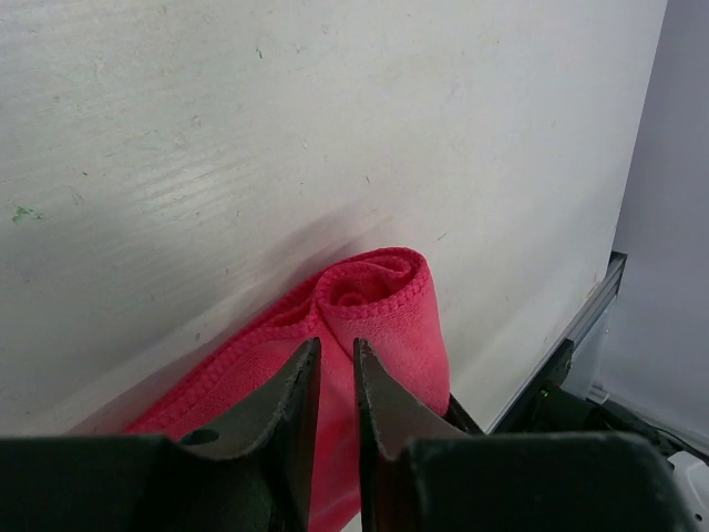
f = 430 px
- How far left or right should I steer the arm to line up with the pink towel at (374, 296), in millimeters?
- For the pink towel at (374, 296): 14mm to the right.
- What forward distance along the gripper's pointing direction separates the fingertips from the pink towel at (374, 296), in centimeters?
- 3cm more.
